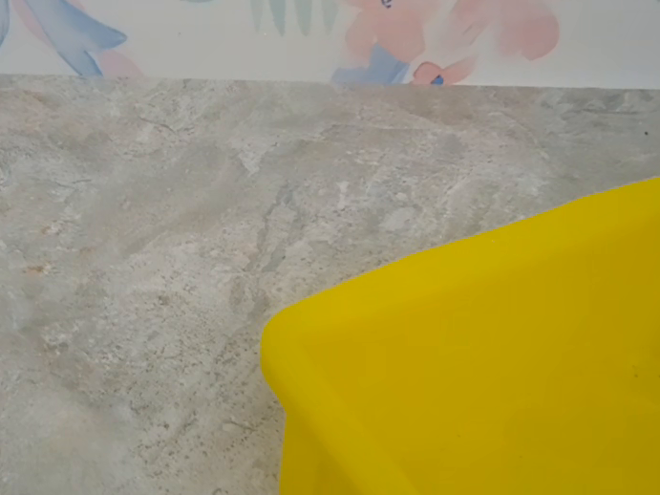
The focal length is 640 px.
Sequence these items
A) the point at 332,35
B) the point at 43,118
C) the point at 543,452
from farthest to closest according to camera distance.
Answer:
the point at 332,35, the point at 43,118, the point at 543,452

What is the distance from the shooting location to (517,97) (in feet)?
1.51

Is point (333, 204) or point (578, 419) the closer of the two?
point (578, 419)

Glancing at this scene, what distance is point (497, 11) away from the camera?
47.5cm

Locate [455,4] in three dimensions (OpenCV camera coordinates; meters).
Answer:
(0.075, -0.150, 0.468)

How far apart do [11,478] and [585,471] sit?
19.2cm

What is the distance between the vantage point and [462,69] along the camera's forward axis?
493mm

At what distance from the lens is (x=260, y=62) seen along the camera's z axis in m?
0.47

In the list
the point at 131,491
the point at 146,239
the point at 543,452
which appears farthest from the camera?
the point at 146,239

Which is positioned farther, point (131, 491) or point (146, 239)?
point (146, 239)

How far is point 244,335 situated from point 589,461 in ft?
0.41

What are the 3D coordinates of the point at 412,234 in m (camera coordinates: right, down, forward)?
(0.035, -0.006, 0.338)

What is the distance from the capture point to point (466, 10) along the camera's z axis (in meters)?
0.47

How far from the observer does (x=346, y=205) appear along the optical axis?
351mm

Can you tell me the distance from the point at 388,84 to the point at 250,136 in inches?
4.47

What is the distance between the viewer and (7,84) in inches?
16.20

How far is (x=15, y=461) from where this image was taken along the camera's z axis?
208 mm

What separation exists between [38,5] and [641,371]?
1.323 ft

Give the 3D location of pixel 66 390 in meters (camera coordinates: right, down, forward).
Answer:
(-0.103, 0.053, 0.234)

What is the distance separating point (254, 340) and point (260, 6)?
10.34 inches

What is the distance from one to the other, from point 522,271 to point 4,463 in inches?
7.04

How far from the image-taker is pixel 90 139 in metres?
0.37

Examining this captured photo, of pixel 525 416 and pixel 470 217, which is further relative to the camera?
pixel 470 217
